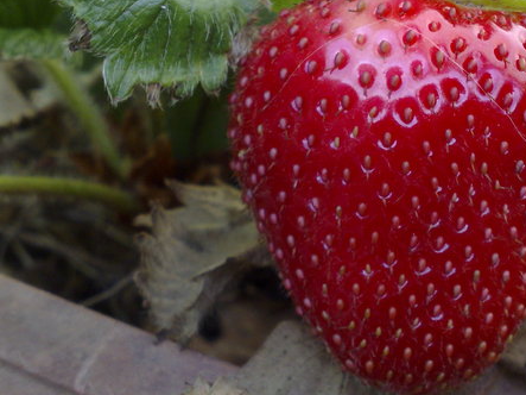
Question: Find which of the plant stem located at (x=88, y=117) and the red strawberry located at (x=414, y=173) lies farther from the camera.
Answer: the plant stem

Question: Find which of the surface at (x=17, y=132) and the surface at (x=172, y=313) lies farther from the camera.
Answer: the surface at (x=17, y=132)

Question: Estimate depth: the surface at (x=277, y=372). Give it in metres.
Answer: 0.161 meters

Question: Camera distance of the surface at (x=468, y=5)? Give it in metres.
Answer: 0.154 meters

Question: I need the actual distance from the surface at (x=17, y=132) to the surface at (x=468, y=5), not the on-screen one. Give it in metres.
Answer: 0.090 meters

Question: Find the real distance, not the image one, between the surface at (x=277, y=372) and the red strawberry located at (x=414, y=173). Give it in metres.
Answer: 0.030 meters

